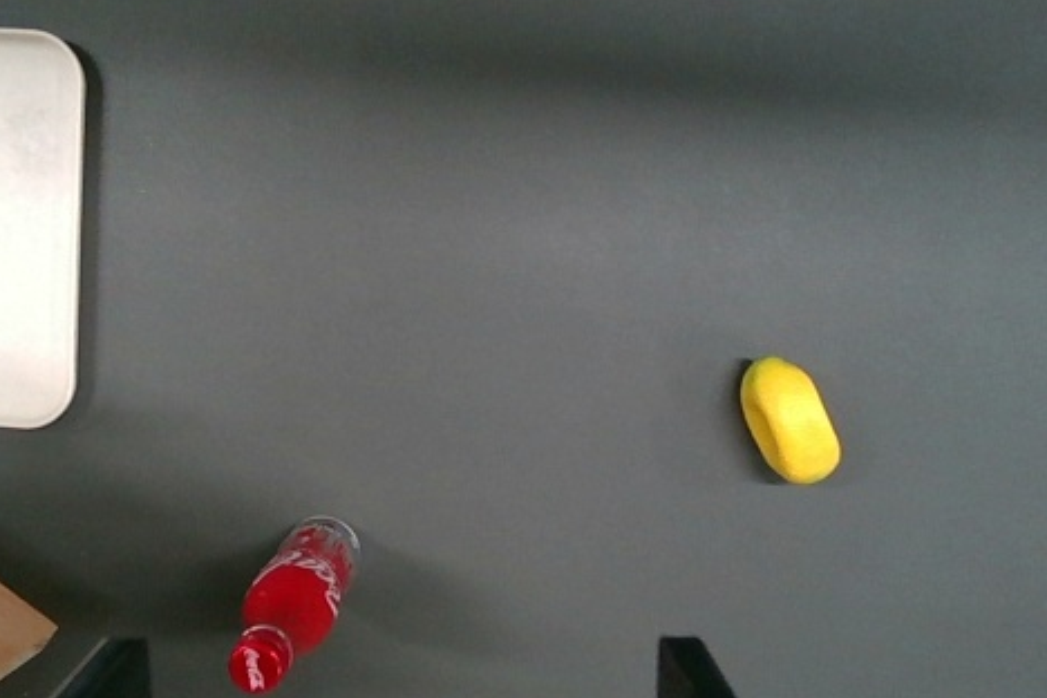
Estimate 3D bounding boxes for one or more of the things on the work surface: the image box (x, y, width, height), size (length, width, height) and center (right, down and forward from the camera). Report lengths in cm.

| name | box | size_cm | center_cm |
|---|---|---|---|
| red soda bottle | [228, 517, 132, 177] | [4.5, 4.2, 19.0] | [-12.8, 13.7, 50.1] |
| yellow object | [741, 356, 100, 127] | [8.1, 4.5, 4.8] | [17.0, 4.6, 58.5] |

